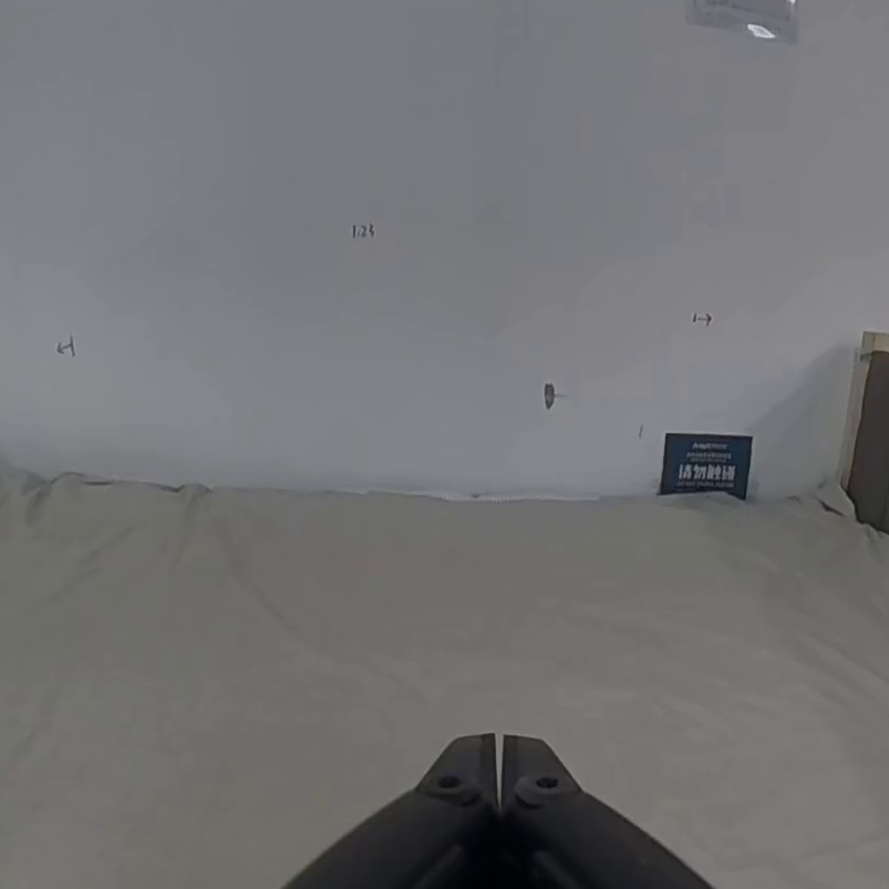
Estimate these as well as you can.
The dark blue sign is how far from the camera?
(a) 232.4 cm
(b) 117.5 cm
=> (b) 117.5 cm
